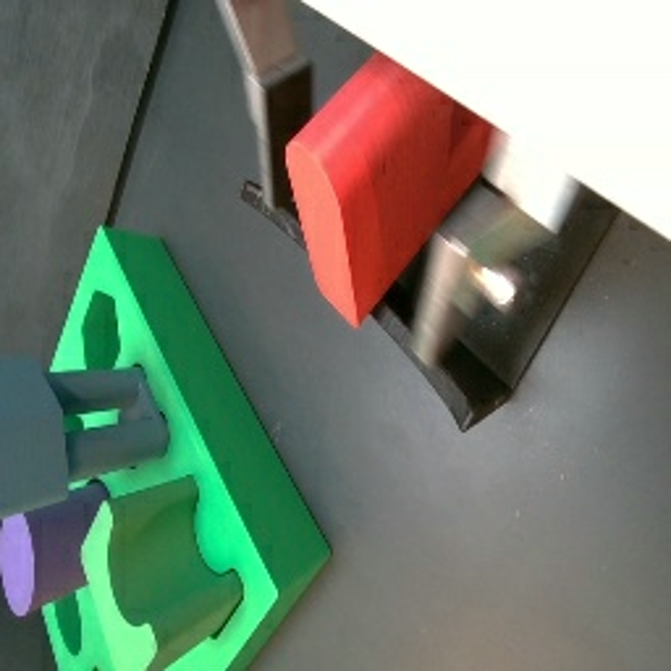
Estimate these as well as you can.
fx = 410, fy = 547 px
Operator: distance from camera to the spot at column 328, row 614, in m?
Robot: Maybe 0.243 metres.
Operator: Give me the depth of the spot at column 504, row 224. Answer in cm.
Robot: 10.7 centimetres from the camera.
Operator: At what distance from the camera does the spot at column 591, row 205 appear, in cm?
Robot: I'd say 16.7 centimetres.
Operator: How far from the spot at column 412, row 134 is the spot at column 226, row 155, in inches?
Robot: My estimate is 8.0 inches.
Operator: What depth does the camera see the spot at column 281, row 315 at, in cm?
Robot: 26.4 centimetres.
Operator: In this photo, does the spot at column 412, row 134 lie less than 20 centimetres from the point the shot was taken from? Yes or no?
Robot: Yes
